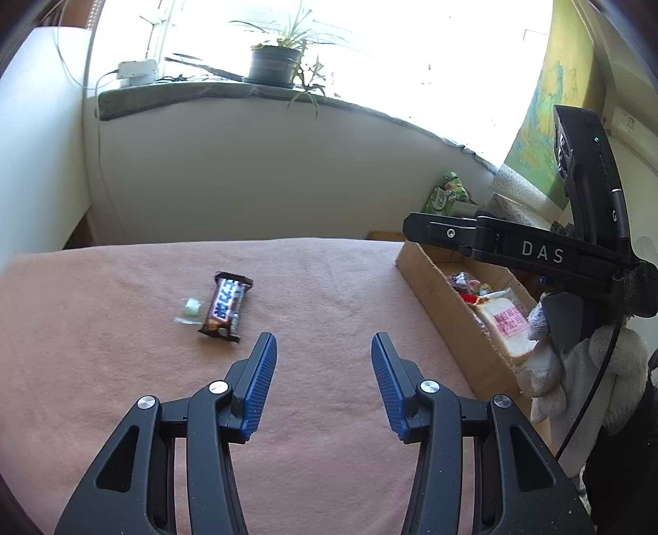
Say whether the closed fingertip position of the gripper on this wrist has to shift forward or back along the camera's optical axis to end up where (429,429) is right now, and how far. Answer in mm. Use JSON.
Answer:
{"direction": "back", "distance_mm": 73}

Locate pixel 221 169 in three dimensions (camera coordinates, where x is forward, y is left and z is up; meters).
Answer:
(0.581, 0.267, 0.271)

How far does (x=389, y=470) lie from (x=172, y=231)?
29.39 inches

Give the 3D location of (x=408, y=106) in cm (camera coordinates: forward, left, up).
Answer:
(133.2, -55.0, 109.3)

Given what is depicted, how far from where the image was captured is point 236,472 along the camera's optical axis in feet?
0.42

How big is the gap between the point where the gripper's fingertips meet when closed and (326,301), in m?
0.14

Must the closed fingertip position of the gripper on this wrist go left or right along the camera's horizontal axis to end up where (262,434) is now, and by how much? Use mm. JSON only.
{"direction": "left", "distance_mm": 45}

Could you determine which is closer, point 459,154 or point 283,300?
point 283,300

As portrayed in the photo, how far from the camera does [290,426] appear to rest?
0.546 feet

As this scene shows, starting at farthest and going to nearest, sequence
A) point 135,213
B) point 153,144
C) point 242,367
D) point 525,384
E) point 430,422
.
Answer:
point 135,213 → point 153,144 → point 525,384 → point 242,367 → point 430,422

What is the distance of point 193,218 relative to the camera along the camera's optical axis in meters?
0.64

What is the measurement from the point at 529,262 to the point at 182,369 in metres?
0.24

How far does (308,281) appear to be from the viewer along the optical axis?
0.952ft

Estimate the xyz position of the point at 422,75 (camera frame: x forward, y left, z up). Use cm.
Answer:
(117.7, -63.8, 128.2)

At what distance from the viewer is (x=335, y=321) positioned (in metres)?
0.26

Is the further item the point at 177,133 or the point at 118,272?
the point at 177,133

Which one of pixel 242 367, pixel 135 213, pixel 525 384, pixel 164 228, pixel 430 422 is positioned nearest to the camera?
pixel 430 422

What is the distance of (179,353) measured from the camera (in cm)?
18.3

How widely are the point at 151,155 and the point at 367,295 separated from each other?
23.86 inches

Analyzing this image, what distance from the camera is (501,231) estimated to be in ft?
0.29

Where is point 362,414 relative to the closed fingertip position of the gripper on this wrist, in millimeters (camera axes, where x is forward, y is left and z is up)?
(55, -32, -82)

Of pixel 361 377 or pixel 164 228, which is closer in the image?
pixel 361 377

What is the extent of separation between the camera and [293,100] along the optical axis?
0.52 meters

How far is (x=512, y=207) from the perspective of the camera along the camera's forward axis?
954 mm

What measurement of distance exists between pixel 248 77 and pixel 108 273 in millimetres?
586

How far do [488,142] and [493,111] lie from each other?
310mm

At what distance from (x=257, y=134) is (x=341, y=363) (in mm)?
577
